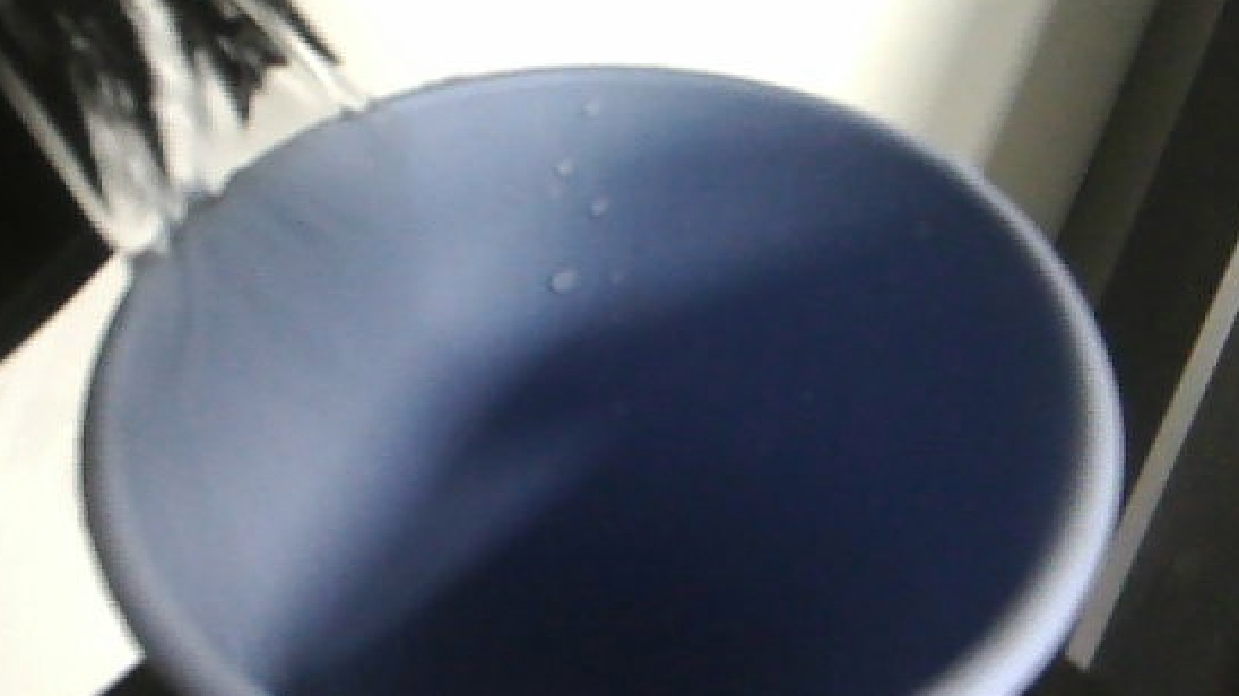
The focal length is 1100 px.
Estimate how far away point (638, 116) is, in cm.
14.0
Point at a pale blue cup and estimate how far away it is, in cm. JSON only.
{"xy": [600, 498], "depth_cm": 16.2}
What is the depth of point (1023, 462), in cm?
10.3
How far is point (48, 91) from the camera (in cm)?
13.4
